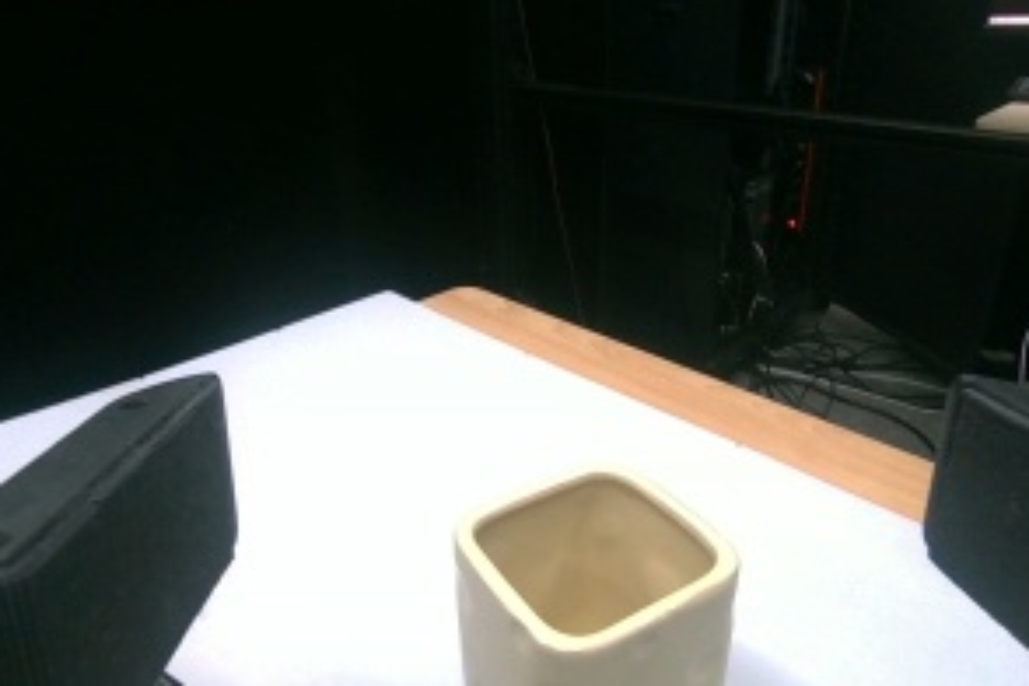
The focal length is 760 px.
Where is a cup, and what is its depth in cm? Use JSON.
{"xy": [600, 572], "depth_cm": 31.7}
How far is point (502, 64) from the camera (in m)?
1.514
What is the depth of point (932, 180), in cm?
171.6
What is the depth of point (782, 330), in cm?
214.7
